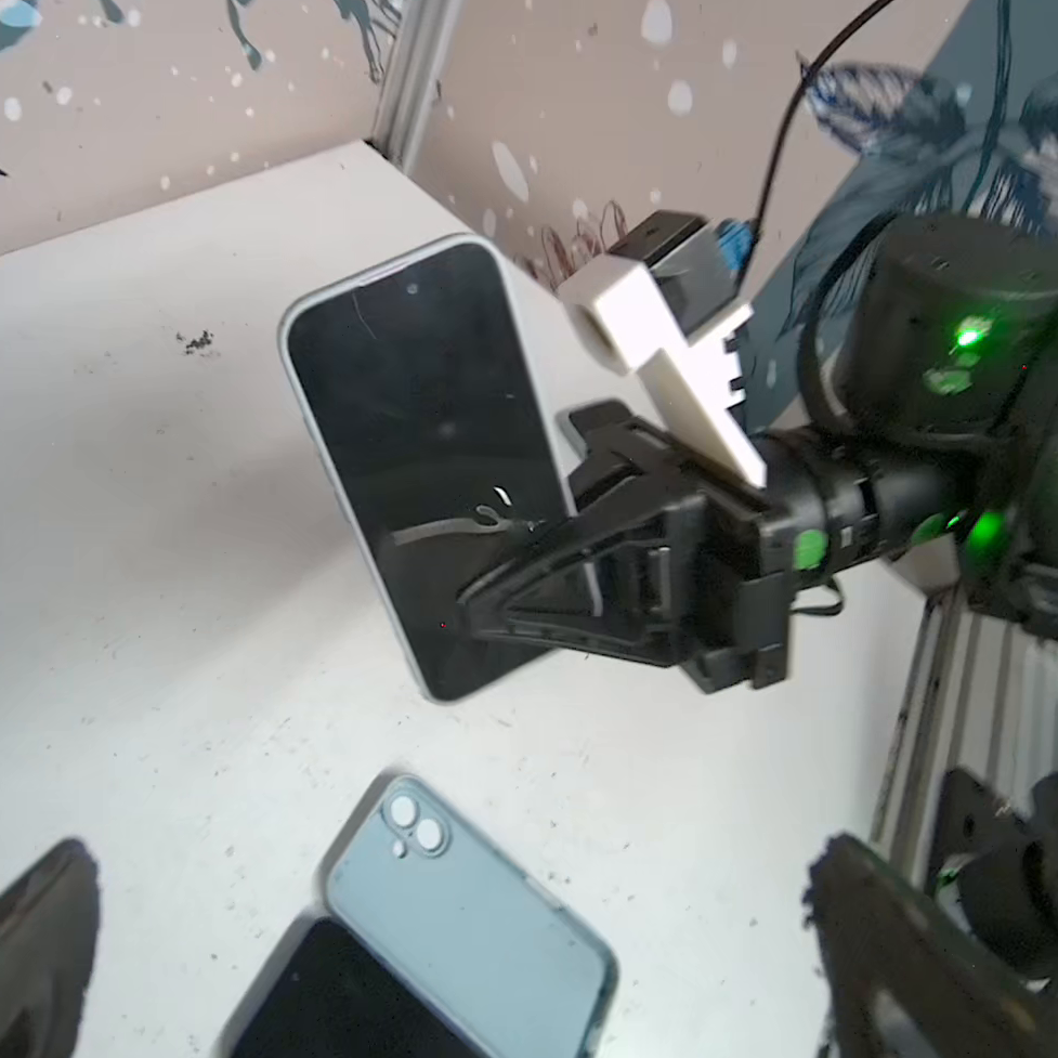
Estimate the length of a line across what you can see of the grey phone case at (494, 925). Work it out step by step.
Physical size ≈ 7.7 cm
Opposite edges: (427, 1002), (534, 881)
Size in the image = √((534 - 427)² + (1002 - 881)²) = 162 px
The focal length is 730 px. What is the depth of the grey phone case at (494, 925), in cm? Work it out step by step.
Distance = focal length · physical size / size in the image = 730 · 7.7 / 162 = 34.7 cm
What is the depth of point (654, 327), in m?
0.230
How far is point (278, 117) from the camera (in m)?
0.705
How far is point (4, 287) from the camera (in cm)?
52.2
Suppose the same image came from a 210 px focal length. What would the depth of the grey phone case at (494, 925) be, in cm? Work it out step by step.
Distance = focal length · physical size / size in the image = 210 · 7.7 / 162 = 10.0 cm
